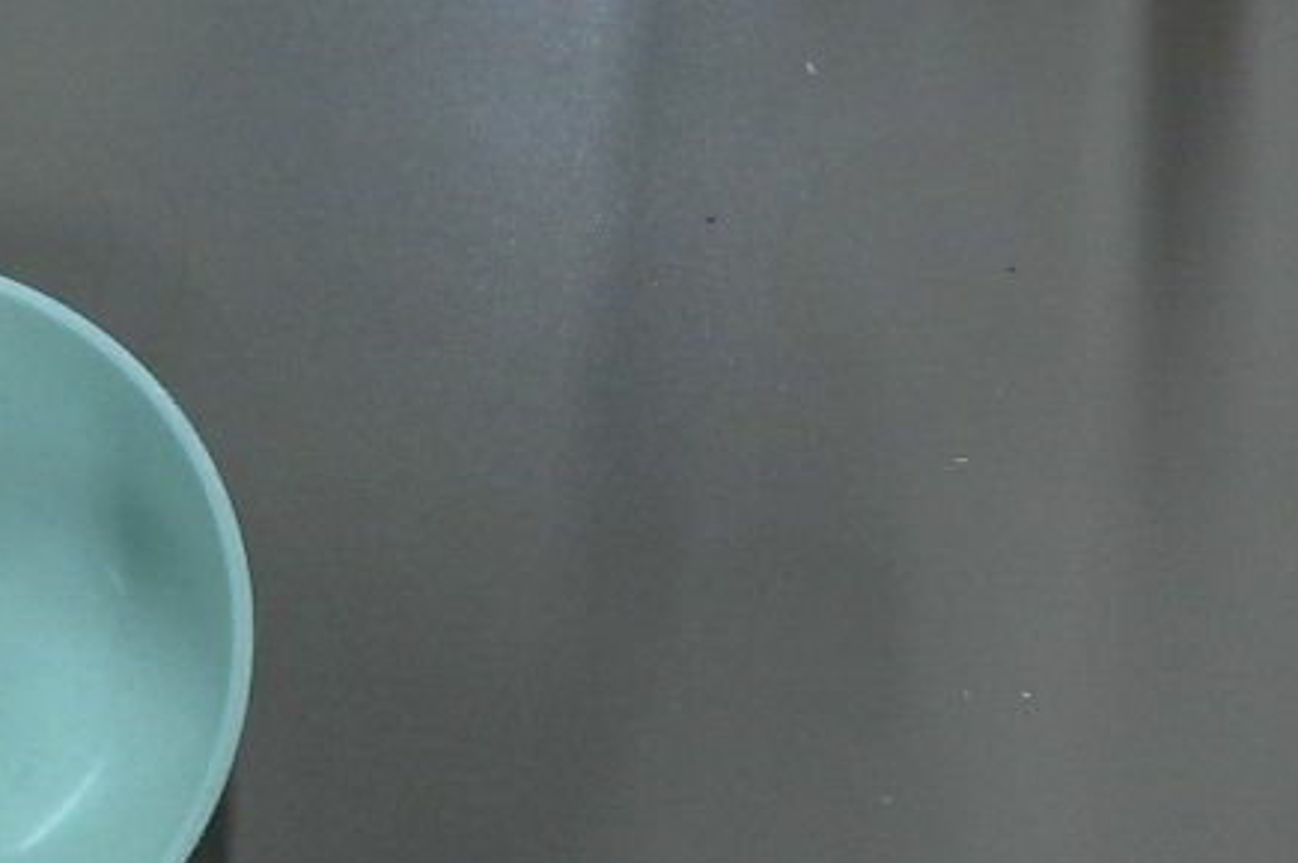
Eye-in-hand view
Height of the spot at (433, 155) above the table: 0 cm.
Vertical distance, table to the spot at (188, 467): 5 cm.
